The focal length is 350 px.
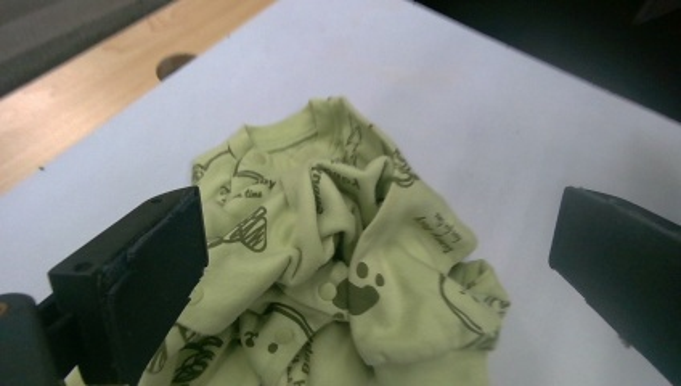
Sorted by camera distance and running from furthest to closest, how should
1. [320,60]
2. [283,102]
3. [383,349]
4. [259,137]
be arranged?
[320,60] → [283,102] → [259,137] → [383,349]

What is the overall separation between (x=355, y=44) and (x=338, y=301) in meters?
0.286

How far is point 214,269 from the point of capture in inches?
5.79

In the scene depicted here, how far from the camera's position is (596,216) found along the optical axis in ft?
0.263

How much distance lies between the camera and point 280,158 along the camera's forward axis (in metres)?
0.271

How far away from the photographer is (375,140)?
0.682 feet

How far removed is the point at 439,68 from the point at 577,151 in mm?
157

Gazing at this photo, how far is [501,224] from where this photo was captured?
0.278 metres

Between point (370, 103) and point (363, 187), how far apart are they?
177mm

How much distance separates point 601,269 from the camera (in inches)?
3.12

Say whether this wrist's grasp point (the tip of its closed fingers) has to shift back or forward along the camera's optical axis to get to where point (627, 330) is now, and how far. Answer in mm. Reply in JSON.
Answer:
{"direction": "back", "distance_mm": 38}

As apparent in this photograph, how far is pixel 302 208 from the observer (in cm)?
16.7

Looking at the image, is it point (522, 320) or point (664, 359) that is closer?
point (664, 359)

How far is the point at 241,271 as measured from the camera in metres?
0.150

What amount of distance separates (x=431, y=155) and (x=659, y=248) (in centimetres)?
24.3

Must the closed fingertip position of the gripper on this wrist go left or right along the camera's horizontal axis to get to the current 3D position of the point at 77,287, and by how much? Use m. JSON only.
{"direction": "left", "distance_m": 0.051}

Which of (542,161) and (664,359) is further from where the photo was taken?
(542,161)

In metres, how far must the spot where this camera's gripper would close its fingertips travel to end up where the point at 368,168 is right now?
0.063

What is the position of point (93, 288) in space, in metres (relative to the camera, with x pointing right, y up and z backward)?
(-0.039, -0.015, -0.055)

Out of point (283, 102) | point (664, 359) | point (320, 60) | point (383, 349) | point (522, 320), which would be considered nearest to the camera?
point (664, 359)

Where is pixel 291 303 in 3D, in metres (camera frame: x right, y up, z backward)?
(-0.025, -0.056, -0.177)

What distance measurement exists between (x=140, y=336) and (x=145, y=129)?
0.840 feet

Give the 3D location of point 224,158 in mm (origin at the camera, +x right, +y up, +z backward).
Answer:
(-87, 26, -259)

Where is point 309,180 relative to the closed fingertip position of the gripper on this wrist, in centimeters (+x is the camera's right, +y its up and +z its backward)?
(-2.5, 0.8, -6.0)

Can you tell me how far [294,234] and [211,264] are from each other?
0.039 metres

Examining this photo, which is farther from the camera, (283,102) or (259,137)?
(283,102)

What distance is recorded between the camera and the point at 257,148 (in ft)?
0.889
